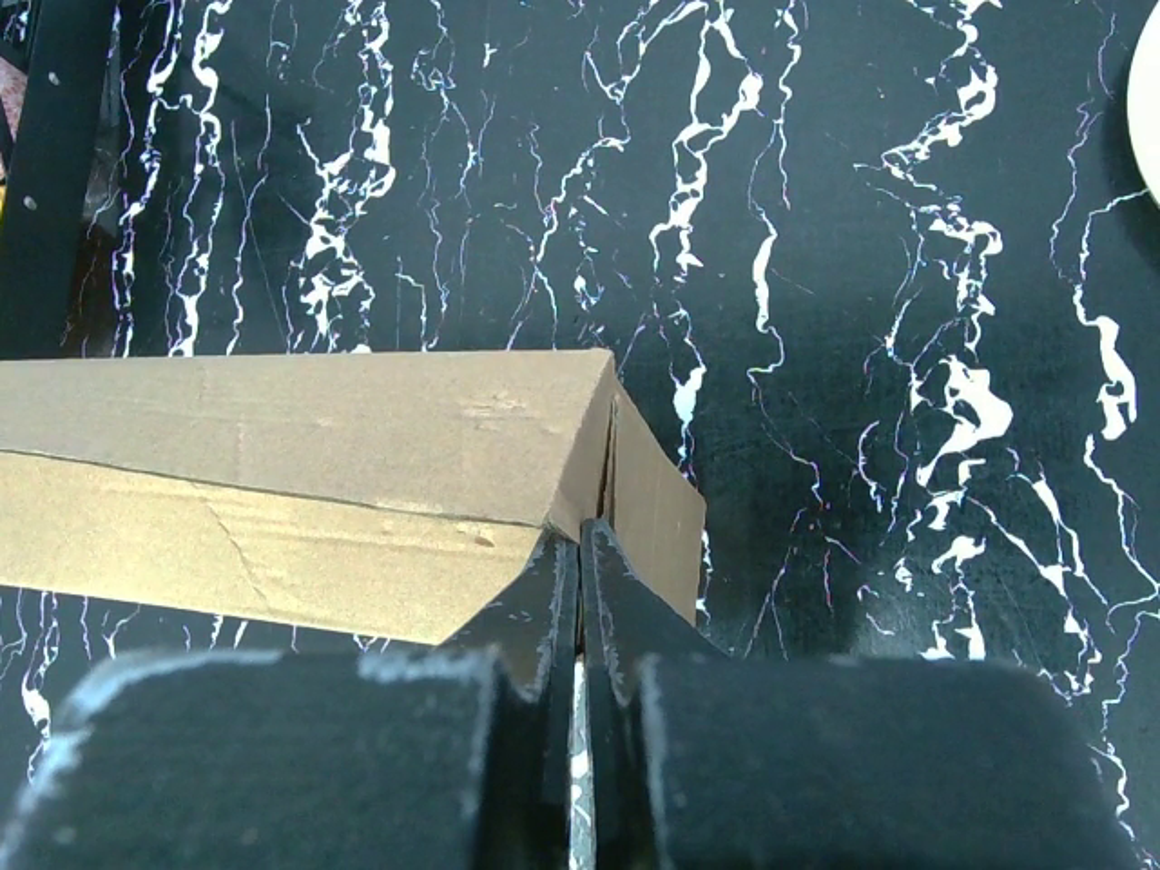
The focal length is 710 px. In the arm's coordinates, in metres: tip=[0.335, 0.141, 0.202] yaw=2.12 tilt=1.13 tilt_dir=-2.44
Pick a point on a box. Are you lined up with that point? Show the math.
Box: pixel (359, 493)
Going straight down, the gripper lands at: (714, 574)
Error right in the image ≈ -0.042 m
Error up in the image ≈ 0.008 m
Image right, in the arm's axes = (cos(yaw), sin(yaw)) = (cos(2.12), sin(2.12)) = (-0.522, 0.853)
Image up, in the arm's axes = (-sin(yaw), cos(yaw)) = (-0.853, -0.522)
Move = error right × image right + error up × image up = -0.042 × (-0.522, 0.853) + 0.008 × (-0.853, -0.522) = (0.015, -0.040) m
New position = tip + move = (0.335, 0.141) + (0.015, -0.040) = (0.350, 0.101) m
Distance to move = √(0.015² + (-0.040)²) = 0.043 m
Lined up (within 0.02 m)? 0.043 ≥ 0.02, so no
